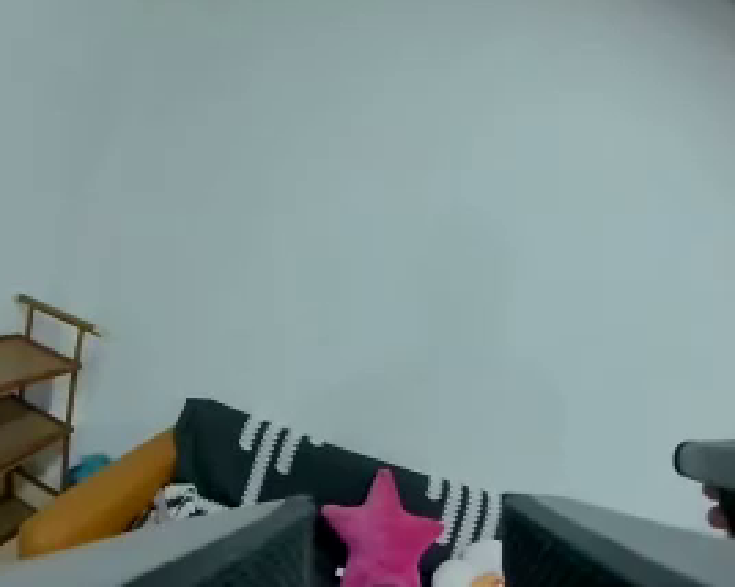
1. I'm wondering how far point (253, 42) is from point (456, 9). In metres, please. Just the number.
0.70
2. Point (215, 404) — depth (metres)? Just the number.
1.31
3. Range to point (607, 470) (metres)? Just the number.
1.18
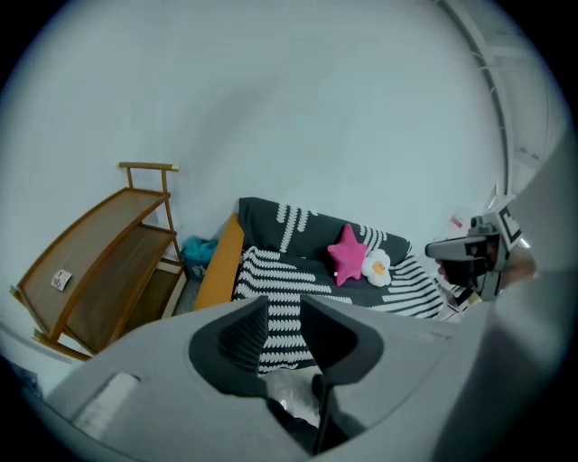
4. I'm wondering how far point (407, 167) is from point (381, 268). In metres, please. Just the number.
0.67
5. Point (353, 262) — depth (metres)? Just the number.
0.71
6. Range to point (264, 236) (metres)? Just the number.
0.72
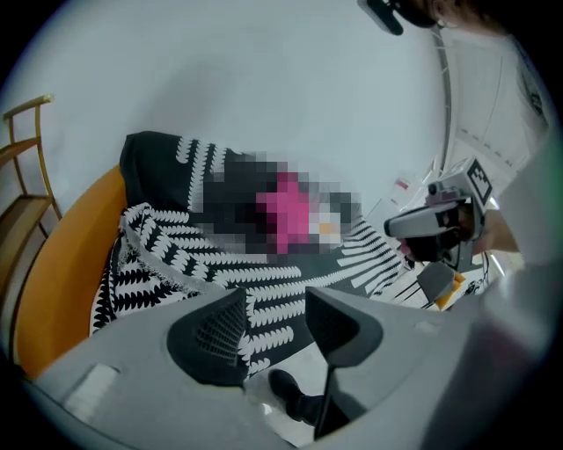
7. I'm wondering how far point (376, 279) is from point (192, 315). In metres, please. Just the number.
1.03
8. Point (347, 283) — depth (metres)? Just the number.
0.61
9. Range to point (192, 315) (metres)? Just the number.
0.06
